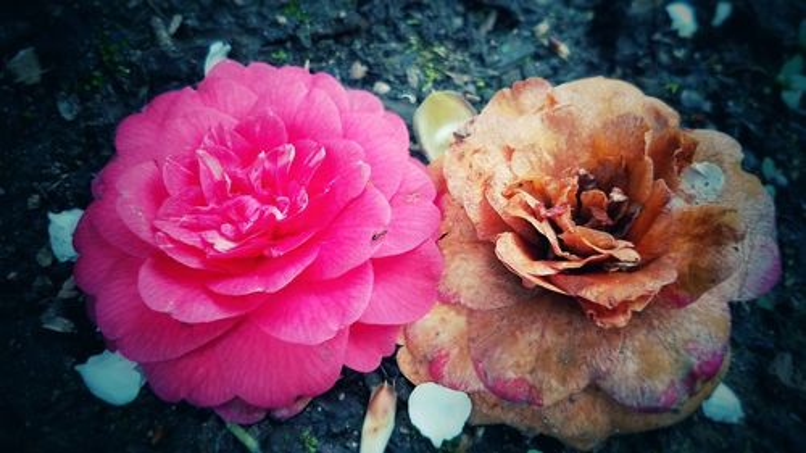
### For this image, determine the depth of the pink petal at pixel (249,369).
roughly 22.8cm

### is the camera less than 60cm away from the brown petal at pixel (750,213)
yes

### What's the z-distance of the flower center at pixel (240,197) from the camera?
roughly 22.4cm

### Which one is farther, camera-wise: the pink camellia bloom at pixel (258,239) or the surface at (13,307)?
the surface at (13,307)

### Distance of the small petal fragment at pixel (112,378) from the lens?
roughly 24.9cm

